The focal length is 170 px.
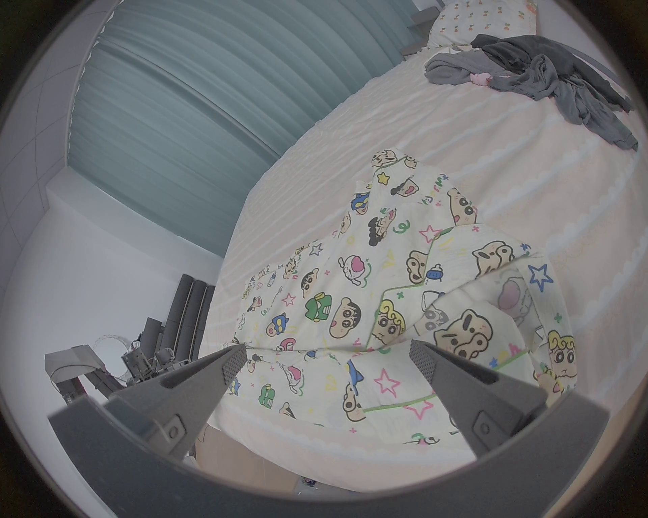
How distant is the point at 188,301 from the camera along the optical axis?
5.643ft

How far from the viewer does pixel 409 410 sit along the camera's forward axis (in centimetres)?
11.2

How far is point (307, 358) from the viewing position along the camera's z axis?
0.225 m

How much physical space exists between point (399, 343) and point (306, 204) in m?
0.406

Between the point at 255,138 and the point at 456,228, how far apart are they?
1.555 m

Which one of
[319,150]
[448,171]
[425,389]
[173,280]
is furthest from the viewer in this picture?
[173,280]

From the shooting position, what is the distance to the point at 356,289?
232mm

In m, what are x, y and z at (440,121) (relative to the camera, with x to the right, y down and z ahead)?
(0.234, -0.274, 0.250)

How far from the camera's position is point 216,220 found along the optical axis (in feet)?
5.941

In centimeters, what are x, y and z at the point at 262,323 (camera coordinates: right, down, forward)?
(-12.7, 13.3, 33.9)

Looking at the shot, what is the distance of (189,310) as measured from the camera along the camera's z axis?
1661mm

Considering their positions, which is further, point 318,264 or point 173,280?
point 173,280

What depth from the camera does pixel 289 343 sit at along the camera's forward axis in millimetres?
268

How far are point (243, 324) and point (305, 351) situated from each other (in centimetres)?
23.0

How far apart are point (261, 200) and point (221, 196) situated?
1.067 m

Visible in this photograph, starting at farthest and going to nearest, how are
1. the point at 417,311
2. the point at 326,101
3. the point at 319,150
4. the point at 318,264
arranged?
the point at 326,101
the point at 319,150
the point at 318,264
the point at 417,311

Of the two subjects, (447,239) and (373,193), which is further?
(373,193)

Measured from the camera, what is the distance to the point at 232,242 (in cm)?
92.1

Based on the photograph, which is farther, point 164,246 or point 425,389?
point 164,246

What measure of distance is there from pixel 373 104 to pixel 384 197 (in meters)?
0.554

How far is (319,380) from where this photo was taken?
200 mm

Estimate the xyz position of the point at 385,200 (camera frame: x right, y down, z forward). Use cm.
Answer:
(9.3, -8.8, 24.7)

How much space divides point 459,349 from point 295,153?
41.49 inches
